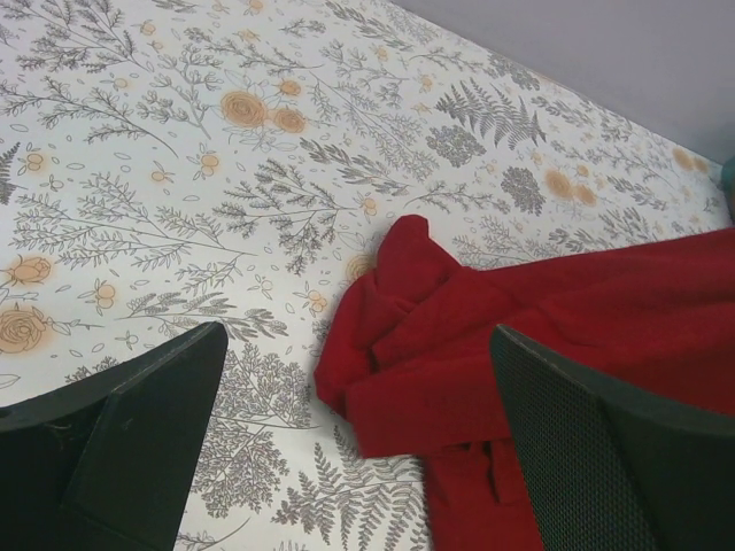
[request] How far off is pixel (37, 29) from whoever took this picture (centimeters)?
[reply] 34.5 cm.
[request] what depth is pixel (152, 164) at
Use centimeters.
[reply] 33.8 cm.
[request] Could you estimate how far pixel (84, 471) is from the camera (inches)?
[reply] 3.0 in.
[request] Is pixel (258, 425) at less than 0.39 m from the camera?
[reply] Yes.
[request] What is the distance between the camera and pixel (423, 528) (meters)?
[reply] 0.309 m.
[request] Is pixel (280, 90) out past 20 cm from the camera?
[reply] Yes.
